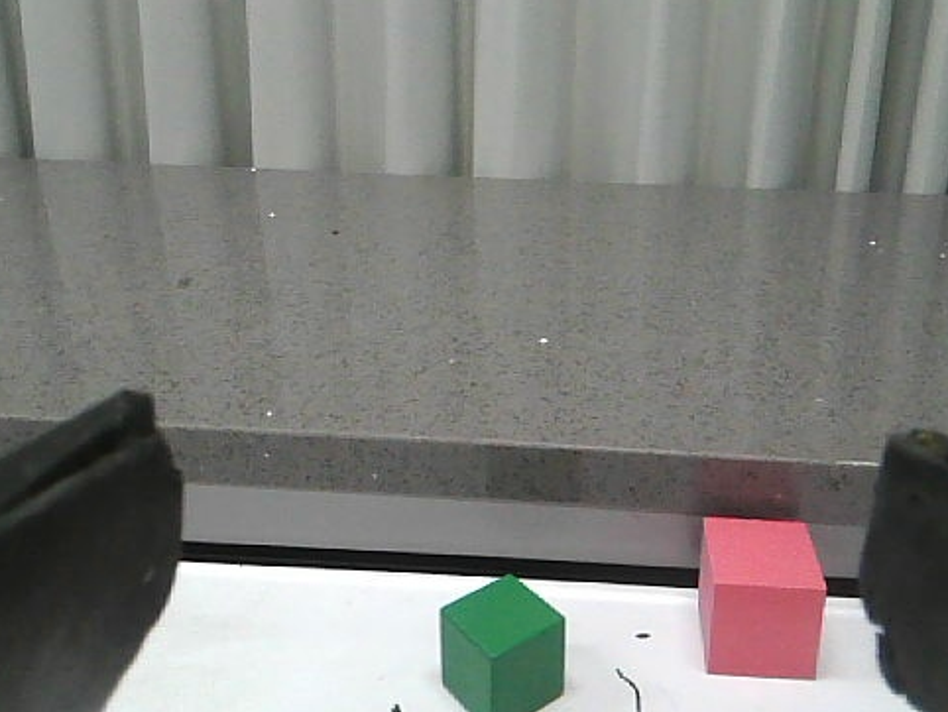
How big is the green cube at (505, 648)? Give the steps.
Physical size ≈ 7.4 cm
Endpoints: (445, 685), (561, 615)
Apparent size = sqrt((561 - 445)^2 + (685 - 615)^2) = 135 px
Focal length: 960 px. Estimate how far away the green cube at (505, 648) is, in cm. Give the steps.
Distance = focal length * physical size / apparent size = 960 * 7.4 / 135 = 52.6 cm
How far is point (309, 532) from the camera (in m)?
0.62
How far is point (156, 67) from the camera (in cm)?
118.6
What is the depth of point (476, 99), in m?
1.18
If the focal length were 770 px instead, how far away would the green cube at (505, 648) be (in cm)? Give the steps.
Distance = focal length * physical size / apparent size = 770 * 7.4 / 135 = 42.2 cm
